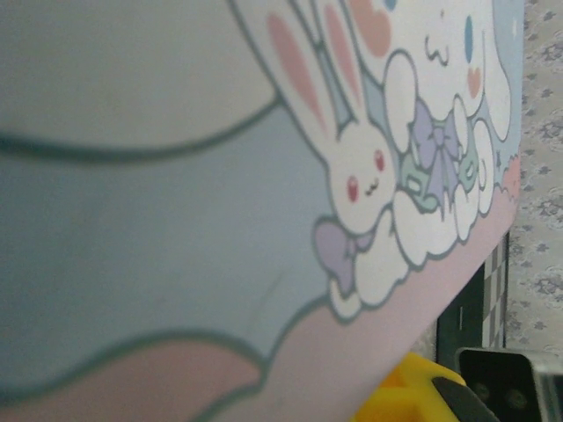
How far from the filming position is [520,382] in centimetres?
16.1

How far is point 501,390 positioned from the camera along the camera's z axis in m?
0.17

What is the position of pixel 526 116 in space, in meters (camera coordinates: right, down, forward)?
(0.370, -0.146, 0.525)

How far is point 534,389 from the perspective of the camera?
157 millimetres

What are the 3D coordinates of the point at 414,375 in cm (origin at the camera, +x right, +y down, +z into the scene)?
(2.3, 3.0, 6.2)

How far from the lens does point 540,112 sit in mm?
515

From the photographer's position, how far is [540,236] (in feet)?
1.67

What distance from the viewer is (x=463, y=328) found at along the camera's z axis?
12.84 inches

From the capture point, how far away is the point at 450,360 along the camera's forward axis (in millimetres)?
333

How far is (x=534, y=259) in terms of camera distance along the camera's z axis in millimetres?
514

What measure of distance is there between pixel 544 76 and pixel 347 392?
2.092 feet

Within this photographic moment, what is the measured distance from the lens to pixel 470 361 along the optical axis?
0.18 meters

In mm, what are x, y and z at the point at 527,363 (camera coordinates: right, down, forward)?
(114, 72, 161)
